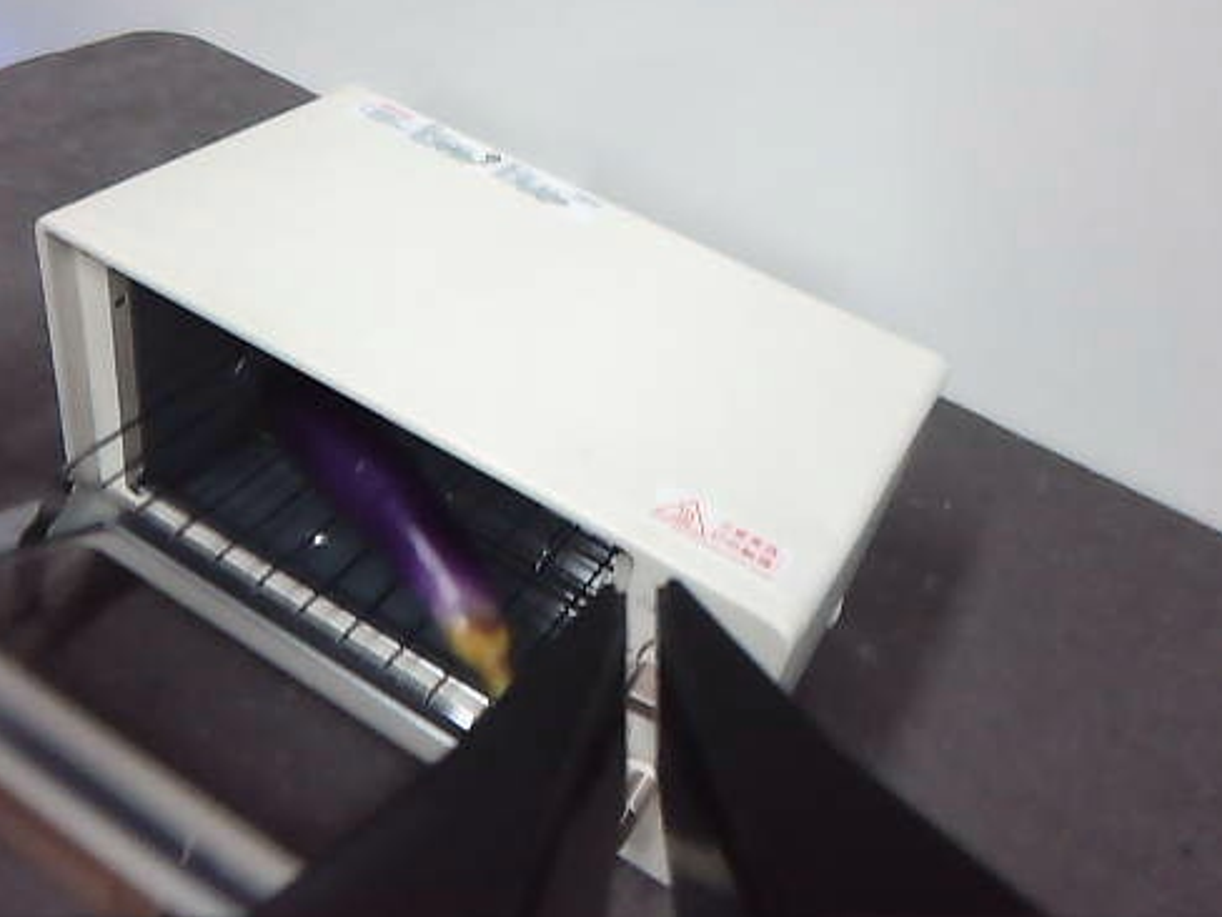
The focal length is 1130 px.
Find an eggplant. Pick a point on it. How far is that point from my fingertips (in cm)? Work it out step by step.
Where the fingertips would meet: pixel (644, 616), depth ≈ 12.3 cm
Eggplant: pixel (341, 447), depth ≈ 56.4 cm
Ahead = object depth - fingertip depth = 56.4 - 12.3 = 44.1 cm
Right of the fingertips ≈ -14.8 cm
Down from the fingertips ≈ 2.1 cm
Distance = √(ahead² + right² + down²) = √(44.1² + (-14.8)² + 2.1²) = 46.6 cm
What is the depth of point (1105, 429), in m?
0.82
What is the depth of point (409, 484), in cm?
55.4
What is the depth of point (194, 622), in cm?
57.3
